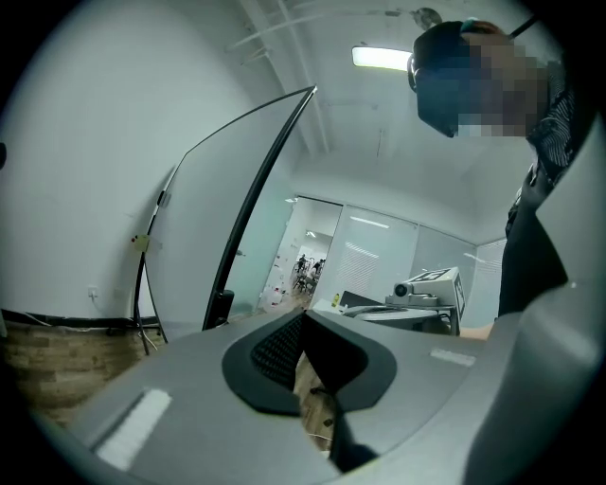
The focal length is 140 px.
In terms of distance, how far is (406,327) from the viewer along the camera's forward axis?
11.0 cm

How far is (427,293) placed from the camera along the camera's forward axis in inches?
5.81

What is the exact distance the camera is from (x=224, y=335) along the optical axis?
0.06 metres

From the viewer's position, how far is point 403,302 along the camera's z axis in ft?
0.52

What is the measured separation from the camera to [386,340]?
0.06 meters

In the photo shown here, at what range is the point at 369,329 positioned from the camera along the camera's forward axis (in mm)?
72
